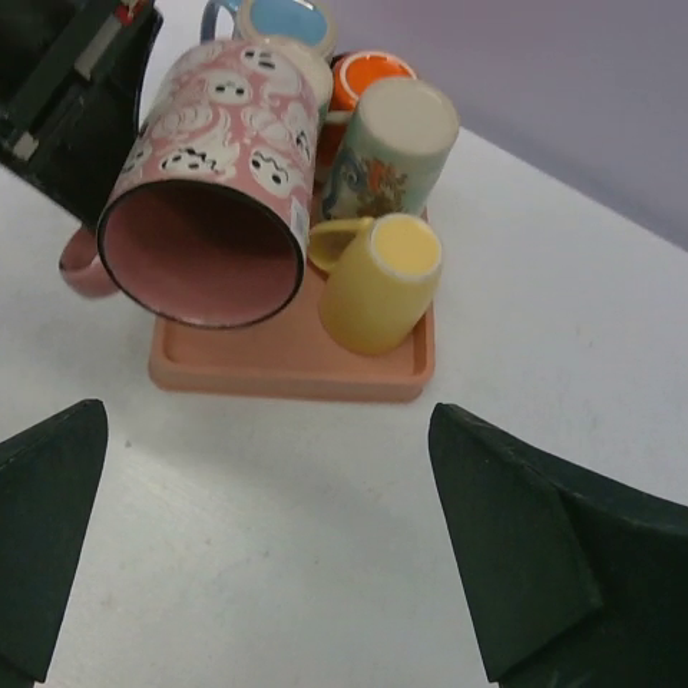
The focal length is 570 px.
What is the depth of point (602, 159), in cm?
59.5
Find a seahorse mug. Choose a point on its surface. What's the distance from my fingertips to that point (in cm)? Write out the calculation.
Where the fingertips would meet: at (266, 413), depth ≈ 14.9 cm
Seahorse mug: at (202, 230), depth ≈ 28.3 cm
Forward = object depth − fingertip depth = 28.3 − 14.9 = 13.4 cm
Right of the fingertips ≈ -3.5 cm
Down from the fingertips ≈ -7.5 cm
Straight-line distance = √(forward² + right² + down²) = √(13.4² + (-3.5)² + (-7.5)²) = 15.7 cm
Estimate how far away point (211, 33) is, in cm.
50.7
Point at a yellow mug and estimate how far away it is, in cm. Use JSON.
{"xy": [381, 264], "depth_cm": 38.3}
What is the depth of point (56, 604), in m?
0.11
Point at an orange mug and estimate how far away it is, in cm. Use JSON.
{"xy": [361, 68], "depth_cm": 47.9}
